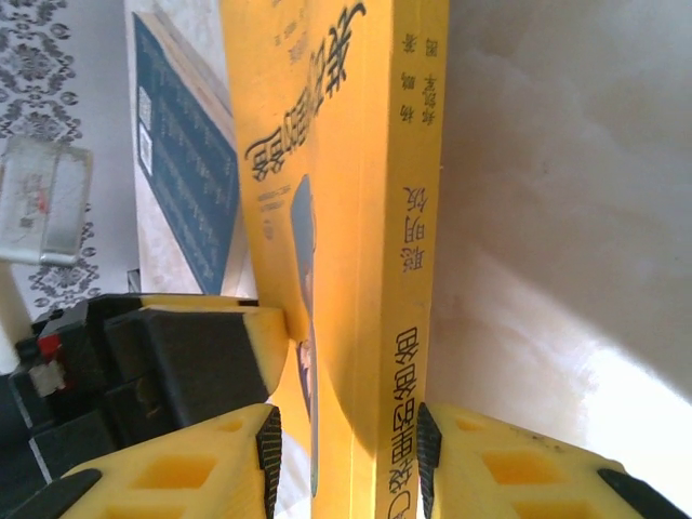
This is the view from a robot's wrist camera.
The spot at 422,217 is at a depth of 8.8 centimeters.
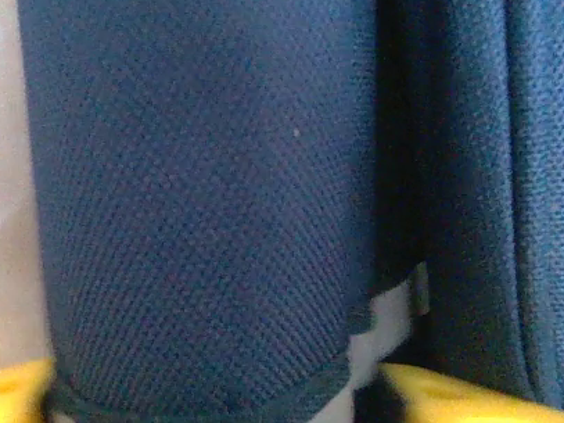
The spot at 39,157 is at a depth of 6.3 centimeters.
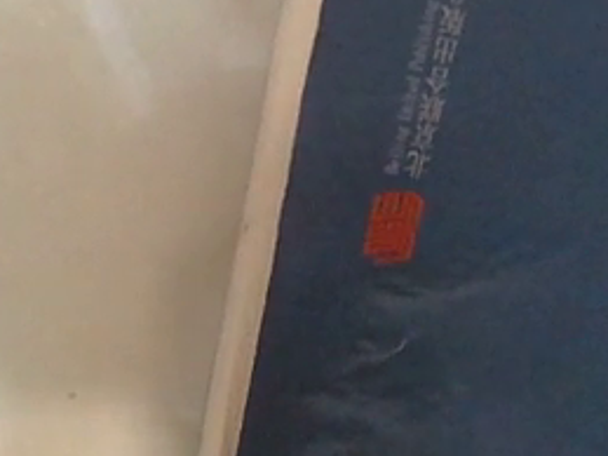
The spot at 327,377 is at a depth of 9.8 centimeters.
